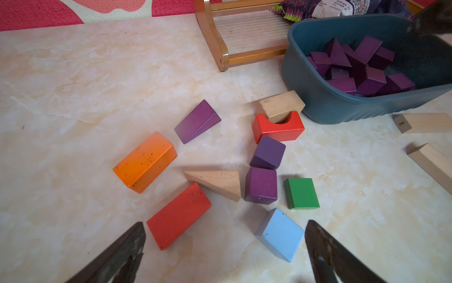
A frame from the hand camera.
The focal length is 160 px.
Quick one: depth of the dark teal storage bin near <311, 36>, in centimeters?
roughly 25.9 cm
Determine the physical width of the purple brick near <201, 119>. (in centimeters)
roughly 3.2 cm
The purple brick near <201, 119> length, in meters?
roughly 0.059 m
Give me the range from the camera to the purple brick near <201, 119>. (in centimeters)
roughly 21.3 cm
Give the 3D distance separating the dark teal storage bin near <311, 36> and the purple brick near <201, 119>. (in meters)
roughly 0.222 m
